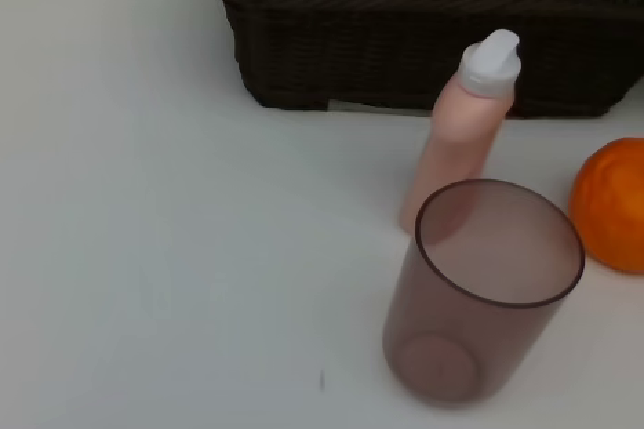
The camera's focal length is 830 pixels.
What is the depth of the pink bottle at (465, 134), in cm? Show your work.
Actual span ≈ 3.3 cm
Edges: (431, 119), (491, 146)
Span in pixels = √((491 − 431)² + (146 − 119)²) = 66 px
Depth = focal length × actual span / span in pixels = 830 × 3.3 / 66 = 41.5 cm
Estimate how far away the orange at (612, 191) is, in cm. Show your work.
Actual span ≈ 6.8 cm
Edges: (612, 142), (612, 268)
Span in pixels = 268 − 142 = 126 px
Depth = focal length × actual span / span in pixels = 830 × 6.8 / 126 = 44.8 cm
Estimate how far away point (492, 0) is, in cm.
43.9
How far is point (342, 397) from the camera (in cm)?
41.1
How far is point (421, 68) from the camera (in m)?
0.49
